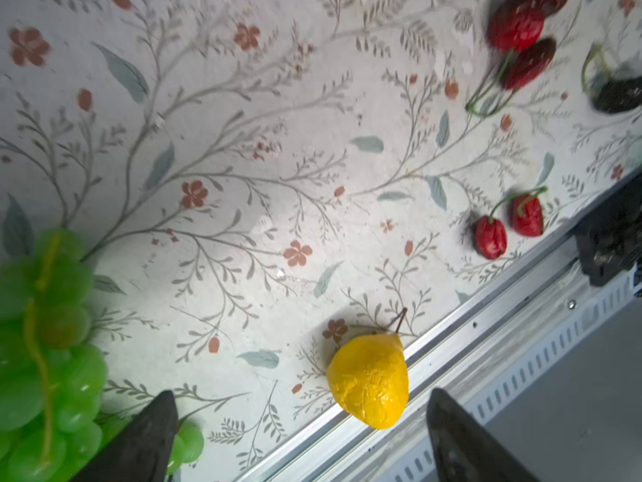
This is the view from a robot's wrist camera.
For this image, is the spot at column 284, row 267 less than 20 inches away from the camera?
Yes

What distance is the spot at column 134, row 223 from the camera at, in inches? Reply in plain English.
It's 6.2 inches away.

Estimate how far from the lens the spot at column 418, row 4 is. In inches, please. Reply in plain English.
The depth is 7.6 inches.

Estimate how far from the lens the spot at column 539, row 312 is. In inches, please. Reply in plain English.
It's 11.6 inches away.

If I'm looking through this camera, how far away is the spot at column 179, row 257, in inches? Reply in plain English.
Estimated at 6.7 inches.

